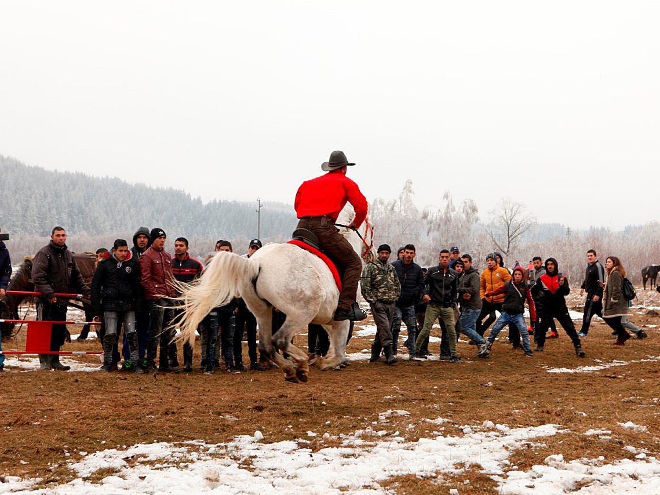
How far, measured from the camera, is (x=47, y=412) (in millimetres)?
5737

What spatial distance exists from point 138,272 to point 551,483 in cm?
732

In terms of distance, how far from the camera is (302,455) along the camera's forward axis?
430 centimetres

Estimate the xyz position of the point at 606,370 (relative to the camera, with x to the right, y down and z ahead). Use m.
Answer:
(4.79, 2.14, 9.57)

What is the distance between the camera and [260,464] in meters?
4.08

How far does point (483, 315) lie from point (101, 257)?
9.28 metres

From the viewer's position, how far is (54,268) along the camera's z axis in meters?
9.67

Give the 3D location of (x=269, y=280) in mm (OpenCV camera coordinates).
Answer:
(-677, 366, 6268)

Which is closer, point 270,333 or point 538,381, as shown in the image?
point 270,333

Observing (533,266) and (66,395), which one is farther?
(533,266)

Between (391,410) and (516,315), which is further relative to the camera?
(516,315)

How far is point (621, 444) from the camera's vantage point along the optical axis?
440cm

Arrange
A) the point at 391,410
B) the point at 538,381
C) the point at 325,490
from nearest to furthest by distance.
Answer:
1. the point at 325,490
2. the point at 391,410
3. the point at 538,381

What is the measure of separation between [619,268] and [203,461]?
11.9 metres

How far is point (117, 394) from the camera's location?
275 inches

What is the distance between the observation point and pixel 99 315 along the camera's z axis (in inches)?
367

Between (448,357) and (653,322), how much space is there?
11.2 metres

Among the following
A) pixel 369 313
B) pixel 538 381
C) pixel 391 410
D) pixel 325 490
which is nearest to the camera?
pixel 325 490

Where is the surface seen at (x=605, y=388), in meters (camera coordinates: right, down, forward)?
(3.75, 1.92, 7.51)

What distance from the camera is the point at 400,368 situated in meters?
9.87

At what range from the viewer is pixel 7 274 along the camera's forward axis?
9.07 m

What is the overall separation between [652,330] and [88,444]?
1635 centimetres

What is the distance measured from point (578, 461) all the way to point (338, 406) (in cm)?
277
